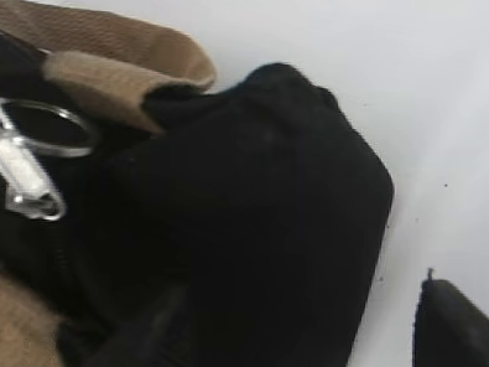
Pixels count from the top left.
| hand lateral shift for the bag at 150,336 | Left 0.024 meters |
